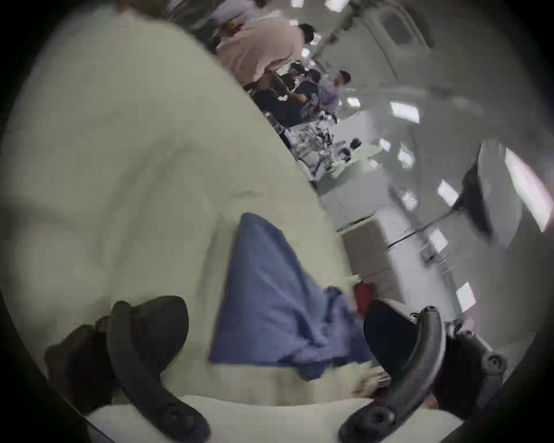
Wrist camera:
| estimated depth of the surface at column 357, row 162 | 3.47 meters |
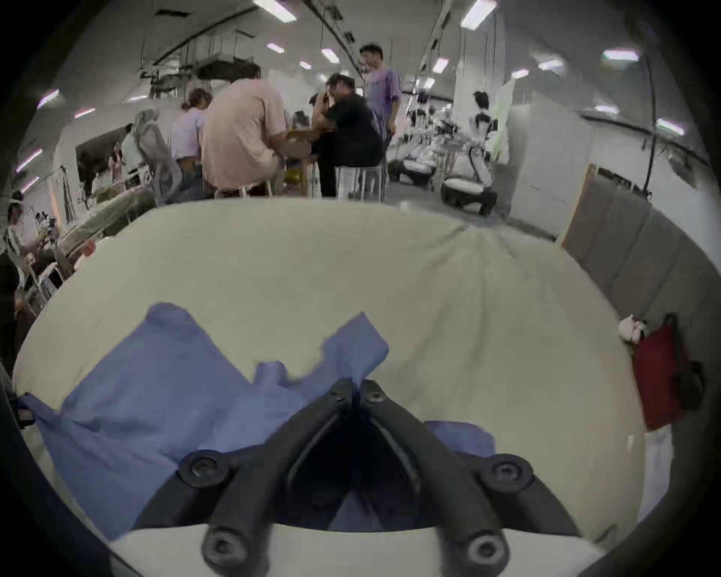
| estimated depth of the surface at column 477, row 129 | 1.71 meters |
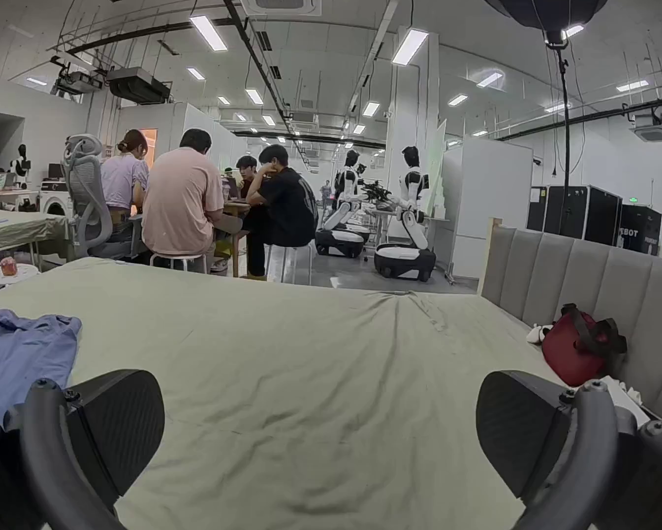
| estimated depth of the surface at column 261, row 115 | 7.42 meters |
